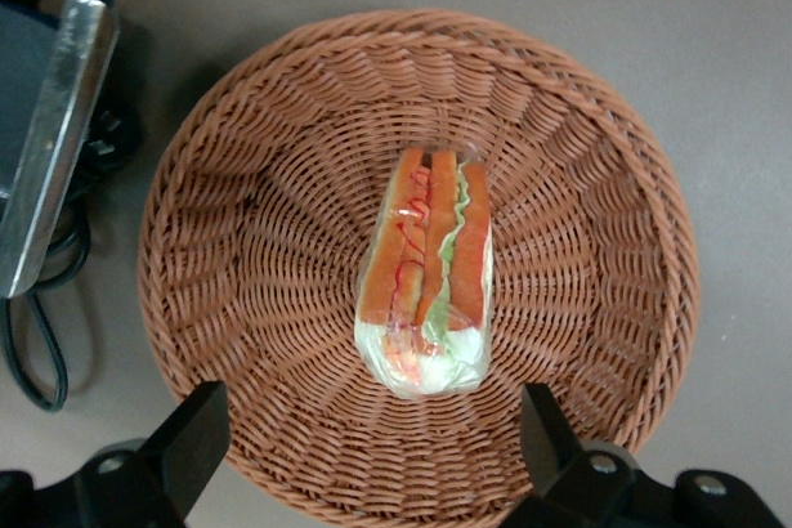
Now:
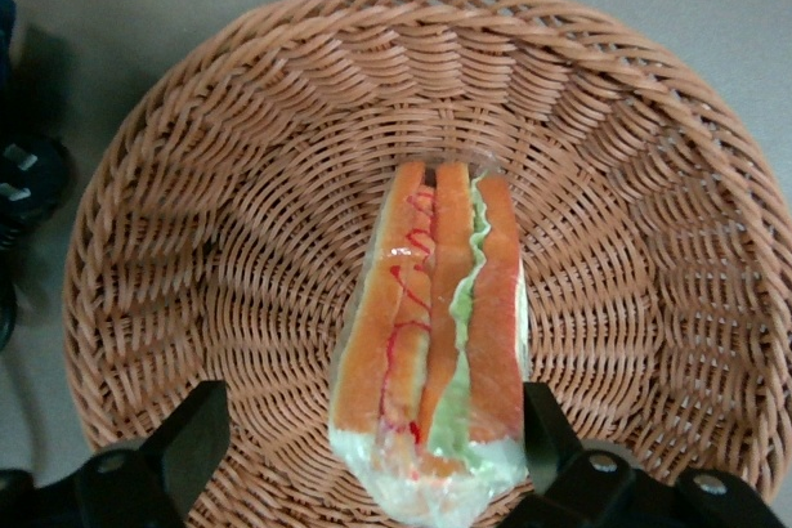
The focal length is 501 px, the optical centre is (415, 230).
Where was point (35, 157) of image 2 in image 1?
[119, 121]
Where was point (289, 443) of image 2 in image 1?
[299, 363]
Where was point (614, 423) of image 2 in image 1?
[557, 365]
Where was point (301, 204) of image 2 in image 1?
[325, 173]
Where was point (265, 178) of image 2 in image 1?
[298, 151]
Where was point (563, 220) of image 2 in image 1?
[526, 202]
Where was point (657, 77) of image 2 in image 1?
[596, 100]
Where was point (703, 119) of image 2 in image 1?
[628, 133]
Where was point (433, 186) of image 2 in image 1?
[429, 167]
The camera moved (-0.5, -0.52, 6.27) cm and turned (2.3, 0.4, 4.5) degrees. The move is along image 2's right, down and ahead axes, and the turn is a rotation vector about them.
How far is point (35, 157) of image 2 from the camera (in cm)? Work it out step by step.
Match in image 1: (119, 121)
Lens distortion: small
With the camera's turn undone = (119, 121) rotated by (-2.3, -0.4, -4.5) degrees = (110, 165)
Disparity in x = 110 - 35 = 75 px
Pixels from centre = 110 - 415 = -305 px
Depth = (focal length × move right - pixels from centre × move ahead) / disparity = (501 × (-0.5) - (-305) × 6.27) / 75 = (-250.5 - (-1912.35)) / 75 = 1661.85 / 75 = 22.2 cm
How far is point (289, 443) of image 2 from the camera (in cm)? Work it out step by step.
Match in image 1: (299, 363)
Lens distortion: small
With the camera's turn undone = (299, 363) rotated by (-2.3, -0.4, -4.5) degrees = (306, 394)
Disparity in y = 394 - 443 = -49 px
Pixels from centre = 394 - 230 = 164 px
Depth = (focal length × move down - pixels from centre × move ahead) / disparity = (501 × (-0.52) - 164 × 6.27) / (-49) = (-260.52 - 1028.28) / (-49) = -1288.8 / (-49) = 26.3 cm
